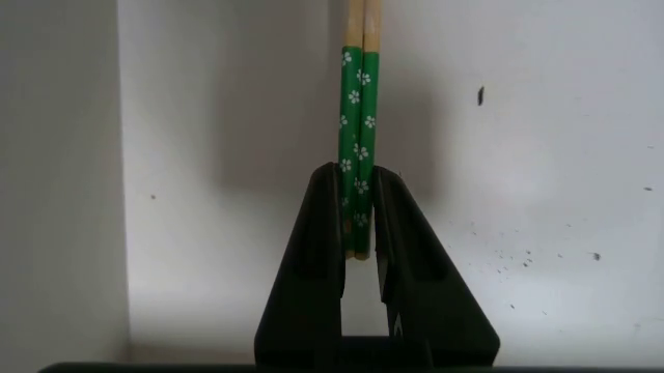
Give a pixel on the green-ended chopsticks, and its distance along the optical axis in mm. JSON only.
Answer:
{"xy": [357, 104], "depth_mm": 117}

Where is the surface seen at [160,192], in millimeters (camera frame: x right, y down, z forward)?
(-74, 3, 148)

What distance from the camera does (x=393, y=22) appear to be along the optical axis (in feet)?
0.420

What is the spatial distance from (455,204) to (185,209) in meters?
0.118

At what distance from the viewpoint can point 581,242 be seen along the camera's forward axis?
14.7 cm

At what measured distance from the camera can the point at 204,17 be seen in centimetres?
13.2

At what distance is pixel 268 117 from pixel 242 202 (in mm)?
39

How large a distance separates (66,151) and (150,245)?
0.051 metres

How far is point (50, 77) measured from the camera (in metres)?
0.130

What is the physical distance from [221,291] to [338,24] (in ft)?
0.419

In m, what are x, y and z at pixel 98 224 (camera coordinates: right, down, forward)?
(-0.102, 0.017, 0.148)

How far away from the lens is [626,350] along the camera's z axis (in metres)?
0.158

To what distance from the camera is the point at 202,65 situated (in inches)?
5.31

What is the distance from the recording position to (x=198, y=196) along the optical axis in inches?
5.82

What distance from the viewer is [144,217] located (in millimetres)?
151
